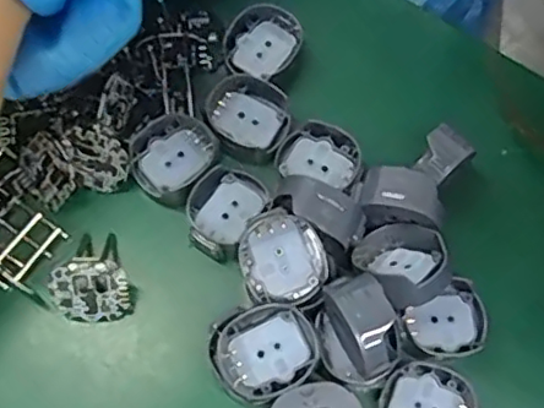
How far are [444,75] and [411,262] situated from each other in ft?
0.271

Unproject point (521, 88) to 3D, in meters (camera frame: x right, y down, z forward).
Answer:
(0.090, -0.041, 0.251)

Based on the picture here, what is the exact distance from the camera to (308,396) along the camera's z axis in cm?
19.7

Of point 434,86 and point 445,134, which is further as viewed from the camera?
point 434,86

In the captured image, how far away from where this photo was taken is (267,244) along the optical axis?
208 millimetres

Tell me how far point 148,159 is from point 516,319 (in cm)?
13.0

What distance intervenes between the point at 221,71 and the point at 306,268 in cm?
8.4

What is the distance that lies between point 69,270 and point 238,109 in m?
0.078

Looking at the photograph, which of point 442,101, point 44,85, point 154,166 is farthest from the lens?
point 442,101

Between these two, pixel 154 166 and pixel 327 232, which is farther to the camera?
pixel 154 166

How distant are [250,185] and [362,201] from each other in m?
0.038

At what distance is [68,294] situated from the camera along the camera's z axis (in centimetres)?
21.2

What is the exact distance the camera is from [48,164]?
0.225 m

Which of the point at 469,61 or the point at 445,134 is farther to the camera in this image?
the point at 469,61

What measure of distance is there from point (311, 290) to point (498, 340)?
0.064 m

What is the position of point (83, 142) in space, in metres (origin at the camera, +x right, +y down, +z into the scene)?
(-0.058, -0.019, 0.218)

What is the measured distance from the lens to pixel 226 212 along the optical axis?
0.224 meters

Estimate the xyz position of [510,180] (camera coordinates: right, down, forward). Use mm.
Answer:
(82, -8, 237)

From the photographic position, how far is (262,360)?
19.7 centimetres

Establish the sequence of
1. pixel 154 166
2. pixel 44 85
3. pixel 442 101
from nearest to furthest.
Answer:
pixel 44 85 < pixel 154 166 < pixel 442 101

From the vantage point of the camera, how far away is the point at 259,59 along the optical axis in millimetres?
246

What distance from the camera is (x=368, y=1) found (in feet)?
0.868

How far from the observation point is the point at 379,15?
0.264 meters
